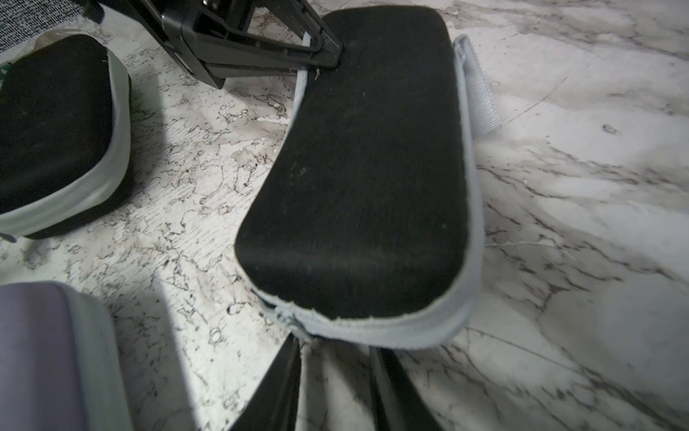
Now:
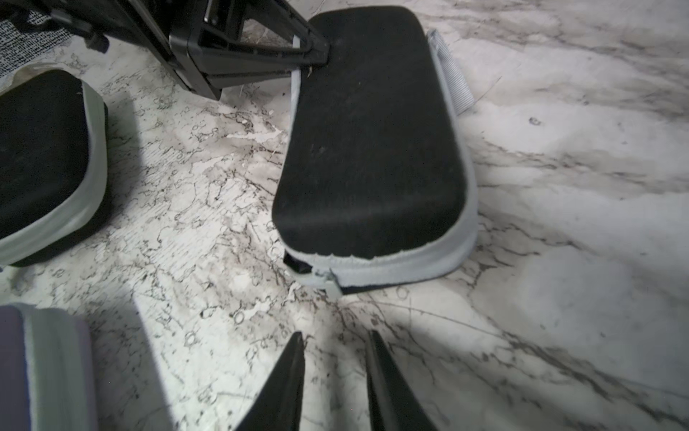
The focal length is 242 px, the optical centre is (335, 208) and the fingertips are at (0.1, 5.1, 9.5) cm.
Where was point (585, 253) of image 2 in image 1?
[678, 284]
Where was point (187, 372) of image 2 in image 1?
[211, 373]
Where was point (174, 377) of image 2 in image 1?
[196, 377]
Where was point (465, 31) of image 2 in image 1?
[523, 25]
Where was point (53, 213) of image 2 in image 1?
[73, 186]
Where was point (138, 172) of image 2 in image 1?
[161, 150]
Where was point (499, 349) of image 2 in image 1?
[577, 387]
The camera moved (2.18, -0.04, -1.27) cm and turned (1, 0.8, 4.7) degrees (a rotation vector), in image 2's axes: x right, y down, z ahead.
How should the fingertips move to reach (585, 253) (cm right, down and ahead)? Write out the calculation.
Match in image 1: (678, 284)
Lens distortion: small
With the camera's turn undone = (678, 284) rotated by (-1, -0.8, -4.7) degrees = (675, 259)
Disparity in x = 675 - 585 = 90 px
Pixels from centre = 675 - 335 = 340 px
Depth = (focal length × move right - pixels from centre × move ahead) / disparity = (242 × 2.18 - 340 × (-1.27)) / 90 = (527.56 - (-431.8)) / 90 = 959.36 / 90 = 10.7 cm
Right of the camera = (x - centre x) × depth / focal length = (585 - 335) × 10.7 / 242 = 11.1 cm
Down from the camera = (y - centre y) × depth / focal length = (253 - 208) × 10.7 / 242 = 2.0 cm
Offset = (right, down, depth) - fingertips = (11.1, 2.0, 10.7) - (0.1, 5.1, 9.5) = (11.0, -3.1, 1.2) cm
Between the fingers? no
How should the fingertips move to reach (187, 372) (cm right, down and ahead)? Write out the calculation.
Match in image 1: (211, 373)
Lens distortion: small
With the camera's turn undone = (211, 373) rotated by (-1, -0.8, -4.7) degrees = (220, 390)
Disparity in x = 220 - 187 = 33 px
Pixels from centre = 220 - 335 = -115 px
Depth = (focal length × move right - pixels from centre × move ahead) / disparity = (242 × 2.18 - (-115) × (-1.27)) / 33 = (527.56 - 146.05) / 33 = 381.51 / 33 = 11.6 cm
Right of the camera ≈ -7.1 cm
Down from the camera ≈ 7.4 cm
Offset = (right, down, depth) - fingertips = (-7.1, 7.4, 11.6) - (0.1, 5.1, 9.5) = (-7.2, 2.3, 2.1) cm
Between the fingers? no
